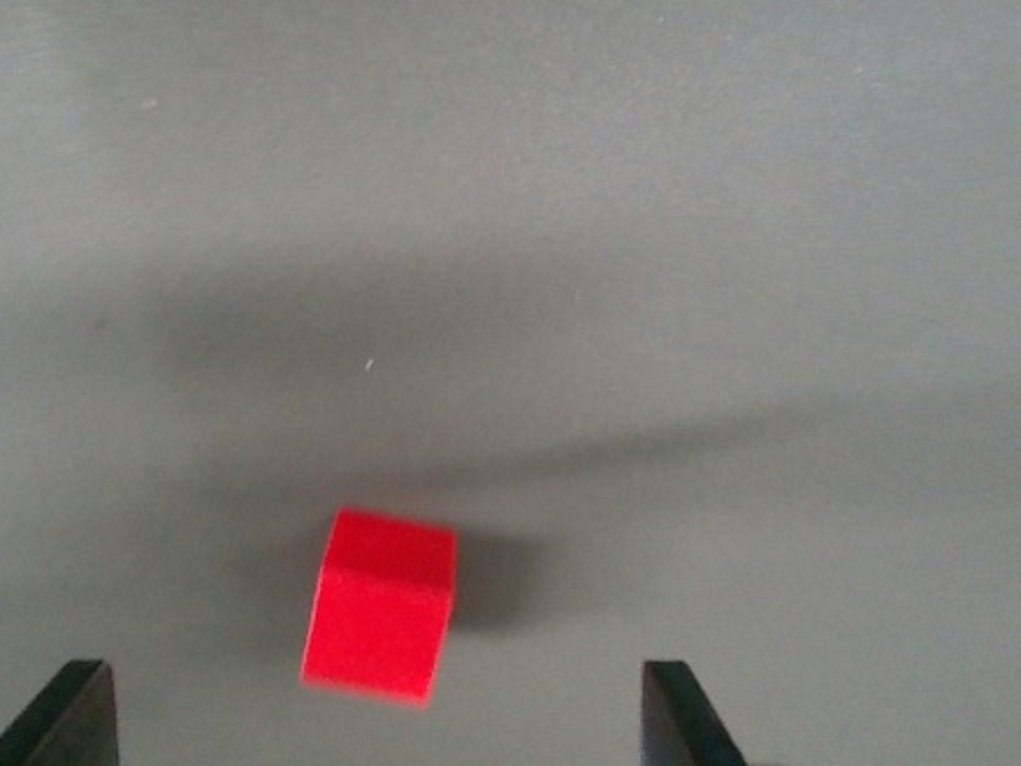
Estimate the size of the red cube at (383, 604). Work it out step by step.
Physical span ≈ 4.8 cm
Endpoints: (366, 694), (400, 519)
Apparent span = √((400 - 366)² + (694 - 519)²) = 178 px
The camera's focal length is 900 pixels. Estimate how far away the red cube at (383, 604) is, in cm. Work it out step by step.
Distance from the camera = focal length × physical span / apparent span = 900 × 4.8 / 178 = 24.3 cm
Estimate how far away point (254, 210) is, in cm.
23.2
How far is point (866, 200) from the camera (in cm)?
22.6
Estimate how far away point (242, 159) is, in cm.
22.8
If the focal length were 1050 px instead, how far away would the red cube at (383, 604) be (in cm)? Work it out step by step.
Distance from the camera = focal length × physical span / apparent span = 1050 × 4.8 / 178 = 28.3 cm
